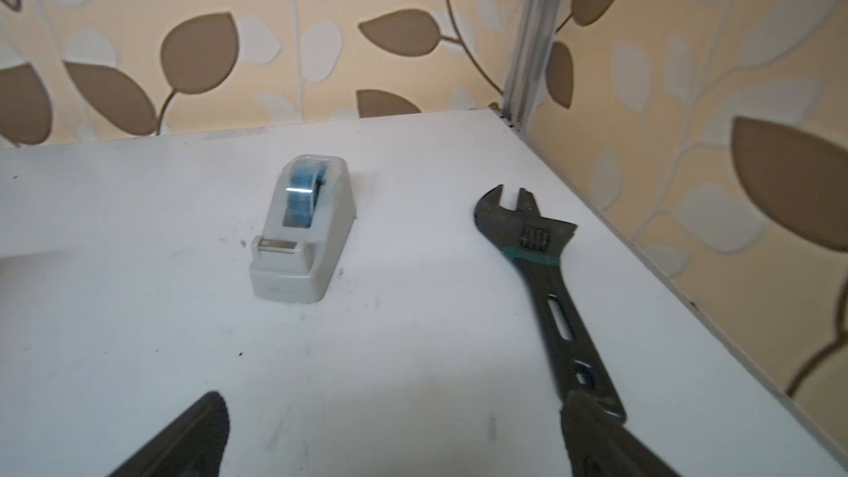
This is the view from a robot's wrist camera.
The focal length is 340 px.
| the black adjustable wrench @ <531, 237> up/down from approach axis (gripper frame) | Down: 4.6 cm. |
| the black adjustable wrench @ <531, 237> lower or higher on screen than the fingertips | Higher. |
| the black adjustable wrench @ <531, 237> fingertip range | 21.6 cm. |
